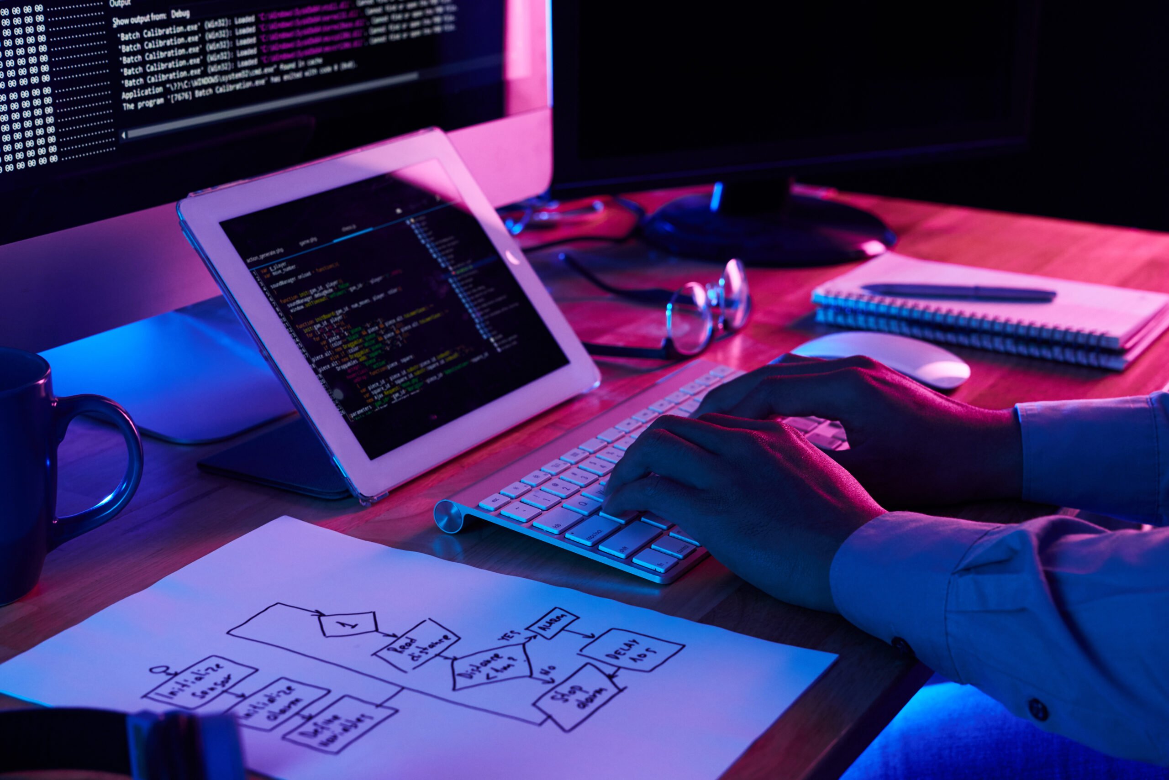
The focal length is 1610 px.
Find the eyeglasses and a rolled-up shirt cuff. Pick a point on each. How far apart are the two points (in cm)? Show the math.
Eyeglasses: pixel (681, 311), depth ≈ 108.5 cm
Rolled-up shirt cuff: pixel (904, 580), depth ≈ 74.2 cm
Gap in the image plane ≈ 16.3 cm
Depth gap = 108.5 - 74.2 = 34.3 cm
Total distance = sqrt(gap in the image plane^2 + depth gap^2) = sqrt(16.3^2 + 34.3^2) = 38.0 cm
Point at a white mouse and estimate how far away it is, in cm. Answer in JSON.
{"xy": [892, 356], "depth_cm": 98.0}
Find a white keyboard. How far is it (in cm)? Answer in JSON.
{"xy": [582, 479], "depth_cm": 83.7}
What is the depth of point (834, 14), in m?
1.184
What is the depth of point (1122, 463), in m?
0.878
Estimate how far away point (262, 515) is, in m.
0.830
